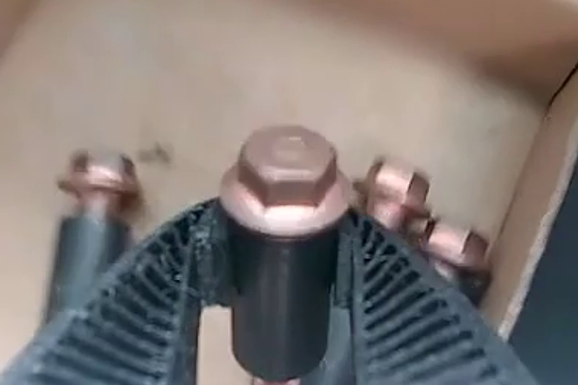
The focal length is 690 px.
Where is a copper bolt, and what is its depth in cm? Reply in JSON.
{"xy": [99, 178], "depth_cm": 17.4}
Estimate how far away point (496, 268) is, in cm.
16.5
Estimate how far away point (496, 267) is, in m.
0.17
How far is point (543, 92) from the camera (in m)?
0.19
